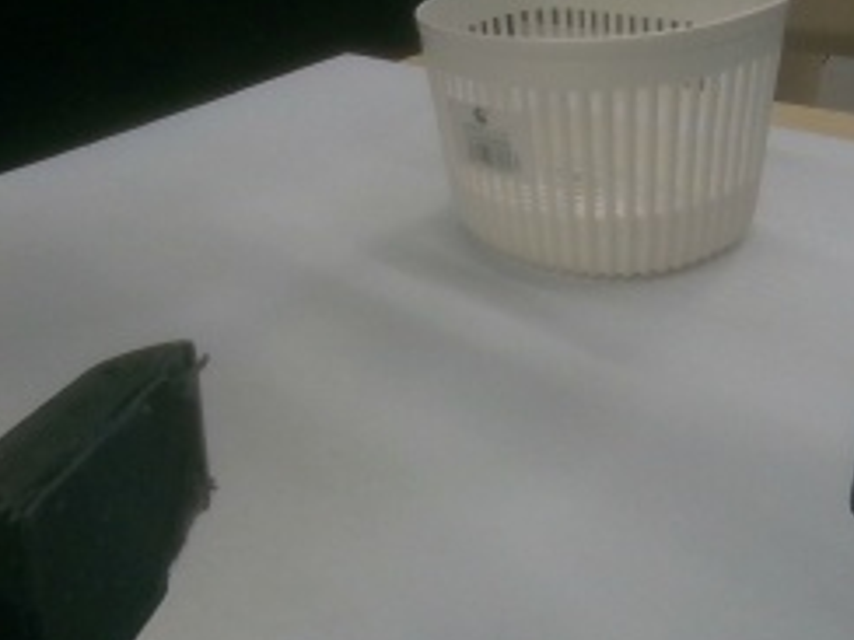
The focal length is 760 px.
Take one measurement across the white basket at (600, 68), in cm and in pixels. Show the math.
Real size ≈ 13.7 cm
Edge pixels: (432, 90), (771, 90)
Size in pixels = 771 − 432 = 339 px
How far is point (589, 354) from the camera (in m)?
0.284
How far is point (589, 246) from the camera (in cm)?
31.5
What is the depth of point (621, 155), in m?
0.292
